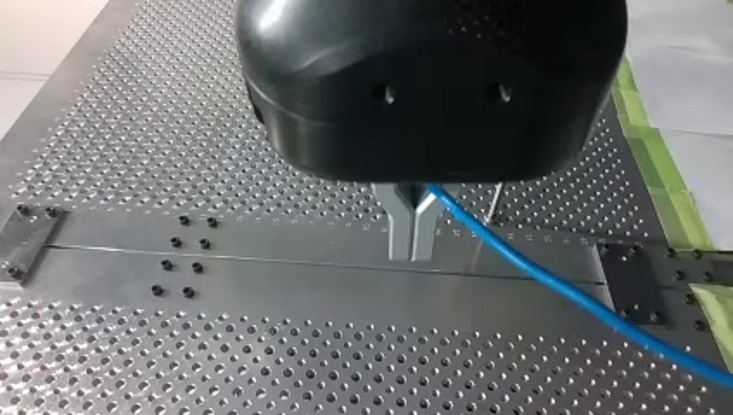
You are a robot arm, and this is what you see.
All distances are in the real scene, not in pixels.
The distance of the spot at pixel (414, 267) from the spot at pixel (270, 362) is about 17.3 centimeters.
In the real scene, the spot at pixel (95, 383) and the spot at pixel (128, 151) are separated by 29.7 centimeters, point to point.
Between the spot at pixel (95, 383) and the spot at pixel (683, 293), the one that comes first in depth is the spot at pixel (95, 383).
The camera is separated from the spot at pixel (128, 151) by 63.9 centimeters.
